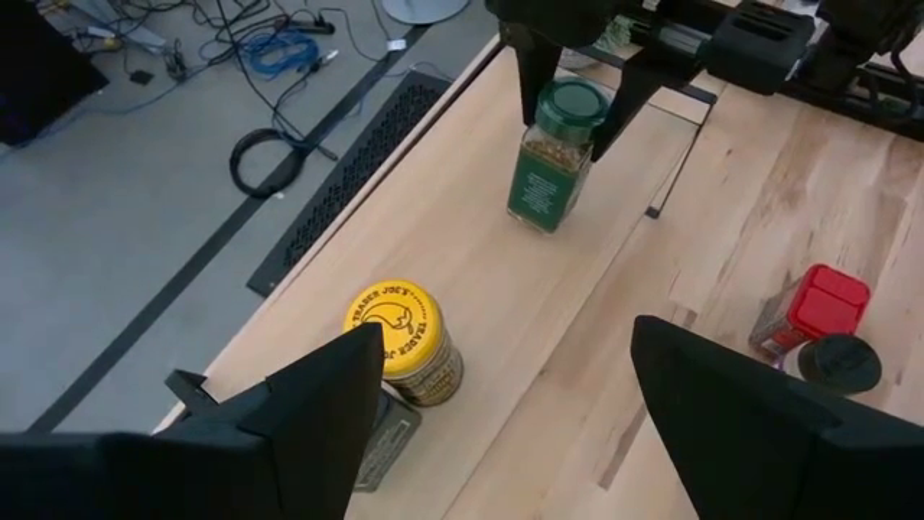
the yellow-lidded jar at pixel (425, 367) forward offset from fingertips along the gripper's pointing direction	10.7 cm
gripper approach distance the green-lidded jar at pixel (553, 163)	19.8 cm
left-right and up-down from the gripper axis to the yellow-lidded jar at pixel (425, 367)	left 3.1 cm; down 7.4 cm
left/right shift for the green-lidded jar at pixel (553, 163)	right 4.4 cm
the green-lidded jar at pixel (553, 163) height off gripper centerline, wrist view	up 1.5 cm
